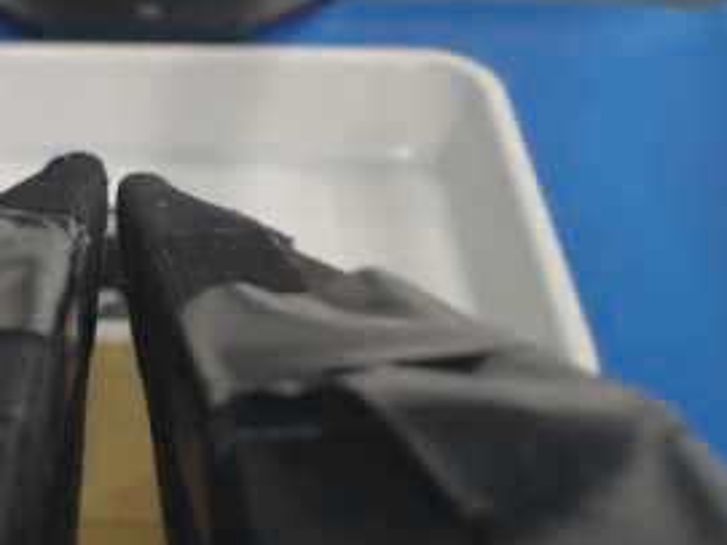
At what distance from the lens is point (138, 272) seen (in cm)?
11.3

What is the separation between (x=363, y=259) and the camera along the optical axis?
0.629 metres

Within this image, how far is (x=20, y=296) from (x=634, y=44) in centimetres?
71.0

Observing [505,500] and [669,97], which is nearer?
[505,500]

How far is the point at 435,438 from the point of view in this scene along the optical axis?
0.069 meters

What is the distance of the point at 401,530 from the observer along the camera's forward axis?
0.065 metres

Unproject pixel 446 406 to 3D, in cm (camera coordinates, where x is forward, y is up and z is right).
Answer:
(7.1, -0.5, 0.3)

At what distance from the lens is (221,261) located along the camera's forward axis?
0.328 feet

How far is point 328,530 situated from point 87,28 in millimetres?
671

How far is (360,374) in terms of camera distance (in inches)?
2.97

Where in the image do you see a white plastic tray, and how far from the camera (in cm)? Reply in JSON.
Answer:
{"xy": [406, 146], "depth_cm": 68.2}

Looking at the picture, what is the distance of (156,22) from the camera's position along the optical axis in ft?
2.376

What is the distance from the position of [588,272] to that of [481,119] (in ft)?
0.236

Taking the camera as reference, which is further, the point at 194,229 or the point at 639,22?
the point at 639,22

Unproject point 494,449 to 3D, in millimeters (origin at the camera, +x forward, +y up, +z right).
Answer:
(69, -7, 5)

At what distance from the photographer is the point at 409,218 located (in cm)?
65.1

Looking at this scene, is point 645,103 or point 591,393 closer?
point 591,393

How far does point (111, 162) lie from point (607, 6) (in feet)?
0.875
